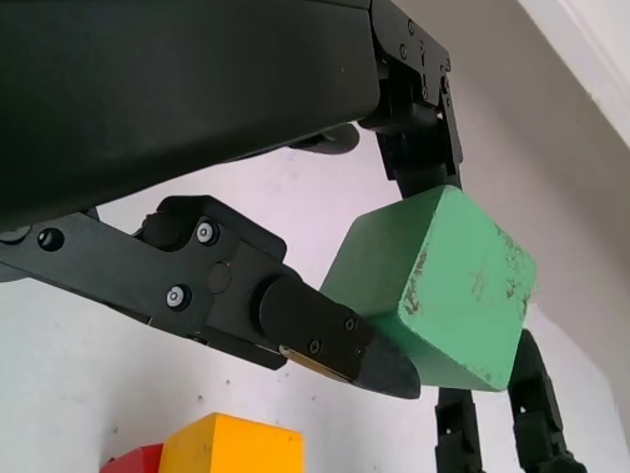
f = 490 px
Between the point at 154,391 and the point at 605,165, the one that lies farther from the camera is the point at 605,165.
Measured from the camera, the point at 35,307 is 26.2cm away.
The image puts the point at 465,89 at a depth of 56.2cm.
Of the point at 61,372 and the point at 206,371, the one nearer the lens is the point at 61,372.
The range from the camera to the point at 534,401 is 25.8cm.
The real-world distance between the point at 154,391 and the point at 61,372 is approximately 5.0cm.
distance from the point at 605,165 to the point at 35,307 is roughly 60.3cm
